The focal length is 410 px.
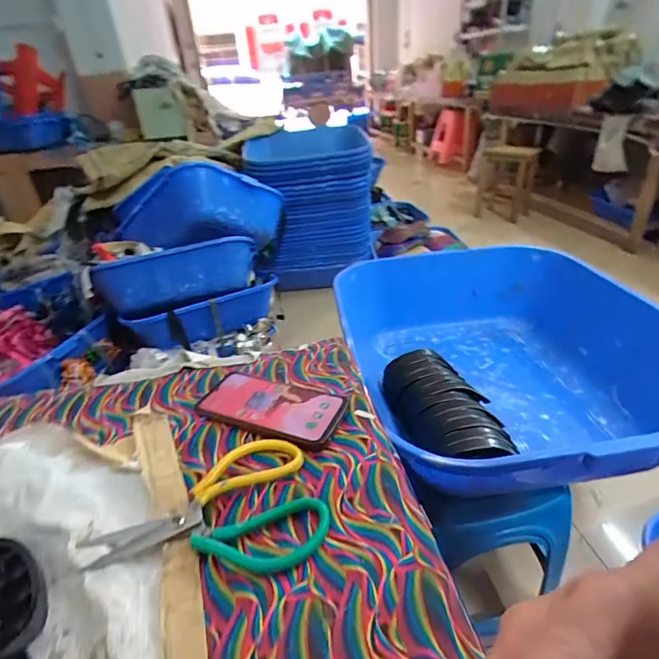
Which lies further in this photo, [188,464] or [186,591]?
[188,464]

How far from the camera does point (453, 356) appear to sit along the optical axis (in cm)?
89.8

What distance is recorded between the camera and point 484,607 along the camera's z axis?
881 millimetres

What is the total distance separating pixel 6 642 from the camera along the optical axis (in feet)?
0.891

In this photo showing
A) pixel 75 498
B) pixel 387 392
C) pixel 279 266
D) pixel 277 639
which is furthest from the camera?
pixel 279 266

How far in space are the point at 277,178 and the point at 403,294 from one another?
1096mm

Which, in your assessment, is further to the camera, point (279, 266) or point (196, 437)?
point (279, 266)

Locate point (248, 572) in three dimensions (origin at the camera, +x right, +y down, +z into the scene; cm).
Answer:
(-6.1, 18.1, 30.8)

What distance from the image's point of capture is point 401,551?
0.319 m

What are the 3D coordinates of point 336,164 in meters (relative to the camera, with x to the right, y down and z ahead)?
(0.035, -0.821, 2.052)

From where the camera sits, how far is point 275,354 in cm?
56.0

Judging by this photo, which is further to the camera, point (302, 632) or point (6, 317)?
point (6, 317)

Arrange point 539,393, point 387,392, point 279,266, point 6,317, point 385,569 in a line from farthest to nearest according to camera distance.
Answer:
point 279,266
point 6,317
point 539,393
point 387,392
point 385,569

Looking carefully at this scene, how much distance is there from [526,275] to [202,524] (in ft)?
3.055

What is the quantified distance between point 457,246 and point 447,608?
236.4 cm

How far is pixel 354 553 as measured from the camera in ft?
1.048

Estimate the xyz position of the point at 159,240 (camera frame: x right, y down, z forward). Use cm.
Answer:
(-81.6, -43.0, 198.3)

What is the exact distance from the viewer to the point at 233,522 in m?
0.341

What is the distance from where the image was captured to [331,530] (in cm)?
33.5

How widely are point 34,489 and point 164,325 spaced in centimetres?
117.4

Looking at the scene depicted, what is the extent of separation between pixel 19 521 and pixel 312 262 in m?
1.965

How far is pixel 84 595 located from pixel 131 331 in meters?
1.344

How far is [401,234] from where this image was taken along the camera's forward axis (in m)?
2.608
